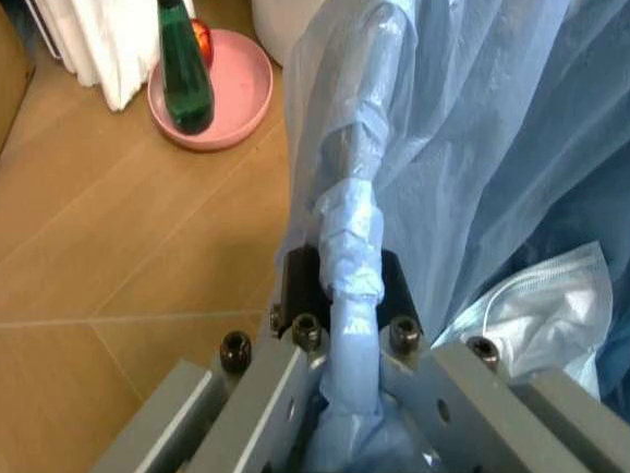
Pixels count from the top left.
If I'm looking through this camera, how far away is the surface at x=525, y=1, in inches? about 5.4in
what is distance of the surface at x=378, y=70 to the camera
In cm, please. about 10.5cm
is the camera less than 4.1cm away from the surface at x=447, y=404 no
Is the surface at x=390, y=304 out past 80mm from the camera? yes
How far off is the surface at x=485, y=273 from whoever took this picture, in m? about 0.237m
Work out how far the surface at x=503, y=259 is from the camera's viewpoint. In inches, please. about 9.1in
